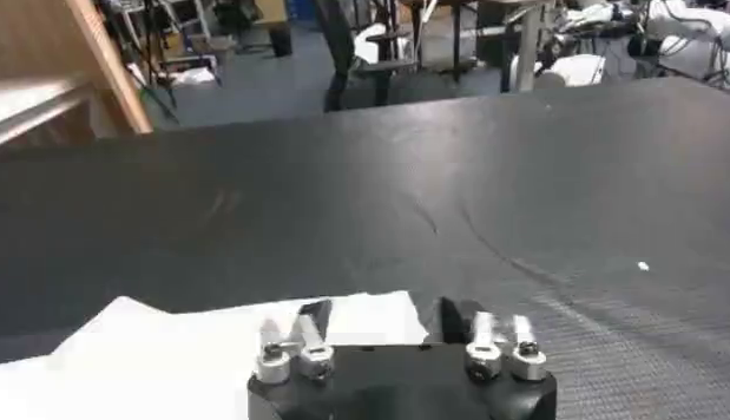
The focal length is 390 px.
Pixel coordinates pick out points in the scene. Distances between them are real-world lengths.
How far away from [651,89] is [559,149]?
0.228 metres

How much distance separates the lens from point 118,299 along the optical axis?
0.876ft

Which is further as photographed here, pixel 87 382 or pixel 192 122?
pixel 192 122

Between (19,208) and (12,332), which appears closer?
(12,332)

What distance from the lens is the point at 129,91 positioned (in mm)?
1097

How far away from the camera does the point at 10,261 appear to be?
0.321 metres

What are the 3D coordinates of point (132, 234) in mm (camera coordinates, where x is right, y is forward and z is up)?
(-203, 336, -21)

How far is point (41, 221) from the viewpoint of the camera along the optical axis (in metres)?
0.372

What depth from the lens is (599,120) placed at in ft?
1.400

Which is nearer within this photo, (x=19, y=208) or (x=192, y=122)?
(x=19, y=208)

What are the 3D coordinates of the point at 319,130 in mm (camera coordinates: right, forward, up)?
(-58, 488, 100)

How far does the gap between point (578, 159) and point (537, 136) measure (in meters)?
0.061

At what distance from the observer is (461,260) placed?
0.265 metres

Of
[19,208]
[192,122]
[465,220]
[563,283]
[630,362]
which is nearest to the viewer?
[630,362]

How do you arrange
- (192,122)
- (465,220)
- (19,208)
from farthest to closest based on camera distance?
(192,122) → (19,208) → (465,220)

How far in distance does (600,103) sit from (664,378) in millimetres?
386

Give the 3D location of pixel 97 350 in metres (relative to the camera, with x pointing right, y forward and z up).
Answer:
(-0.160, 0.228, -0.084)

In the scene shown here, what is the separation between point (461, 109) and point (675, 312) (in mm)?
345

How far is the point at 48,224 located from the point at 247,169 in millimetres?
191

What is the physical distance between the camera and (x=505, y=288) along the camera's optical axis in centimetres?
23.9

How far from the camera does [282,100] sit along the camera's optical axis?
341.5 centimetres

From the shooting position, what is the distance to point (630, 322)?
8.19 inches

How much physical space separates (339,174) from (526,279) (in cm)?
20.9
